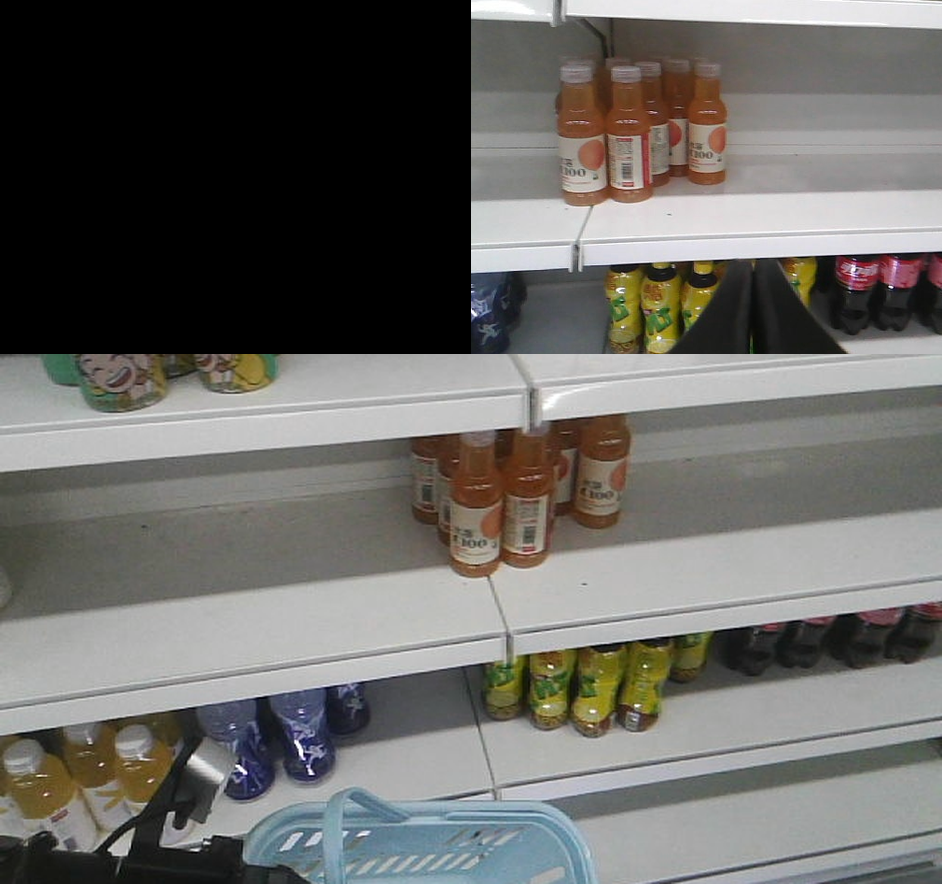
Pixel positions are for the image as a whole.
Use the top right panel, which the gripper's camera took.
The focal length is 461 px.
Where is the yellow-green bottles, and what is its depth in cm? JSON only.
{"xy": [664, 310], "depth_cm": 73.9}
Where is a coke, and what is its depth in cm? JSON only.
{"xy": [907, 291], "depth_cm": 86.1}
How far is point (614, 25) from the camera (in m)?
0.815
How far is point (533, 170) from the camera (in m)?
0.800
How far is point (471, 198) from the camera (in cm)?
68.9
